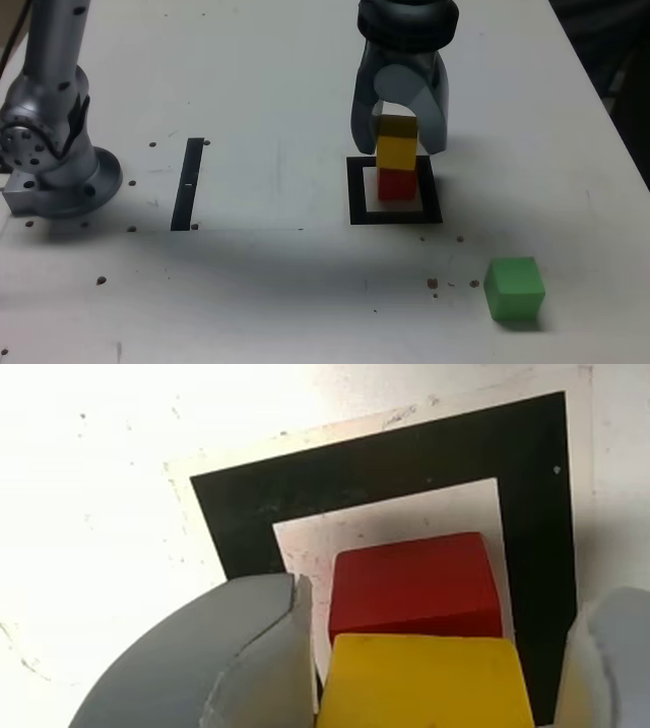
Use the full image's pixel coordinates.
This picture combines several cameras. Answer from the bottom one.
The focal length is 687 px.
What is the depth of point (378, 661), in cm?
14.2
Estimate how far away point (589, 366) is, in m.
0.16
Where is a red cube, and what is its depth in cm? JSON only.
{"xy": [414, 585], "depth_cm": 16.9}
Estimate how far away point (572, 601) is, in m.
0.20
